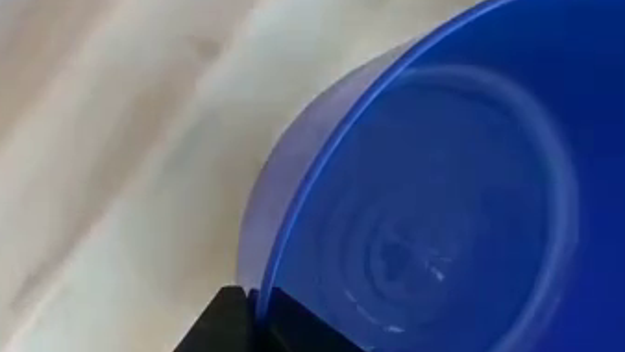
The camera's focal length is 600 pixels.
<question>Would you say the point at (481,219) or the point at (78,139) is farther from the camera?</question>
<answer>The point at (78,139).</answer>
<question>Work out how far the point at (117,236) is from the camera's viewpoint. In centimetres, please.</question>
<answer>22.3 cm.</answer>
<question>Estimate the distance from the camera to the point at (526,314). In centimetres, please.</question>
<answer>17.8 cm.</answer>
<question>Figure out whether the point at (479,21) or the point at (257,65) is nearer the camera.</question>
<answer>The point at (479,21).</answer>
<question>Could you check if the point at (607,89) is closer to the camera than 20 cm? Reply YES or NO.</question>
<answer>YES.</answer>
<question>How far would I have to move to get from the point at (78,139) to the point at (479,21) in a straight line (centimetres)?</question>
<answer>14.0 cm.</answer>
